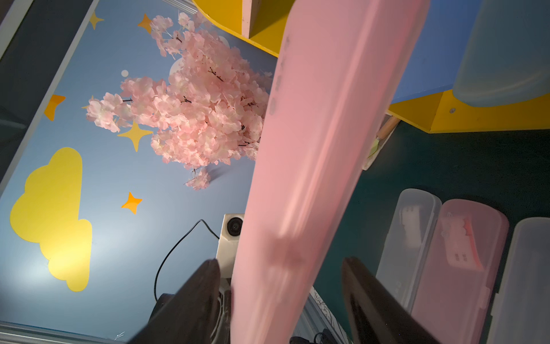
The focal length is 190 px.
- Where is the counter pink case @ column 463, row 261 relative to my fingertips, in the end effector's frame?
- Right 25.8 centimeters, down 15.1 centimeters and forward 12.4 centimeters.
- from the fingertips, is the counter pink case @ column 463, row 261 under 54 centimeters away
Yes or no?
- Yes.
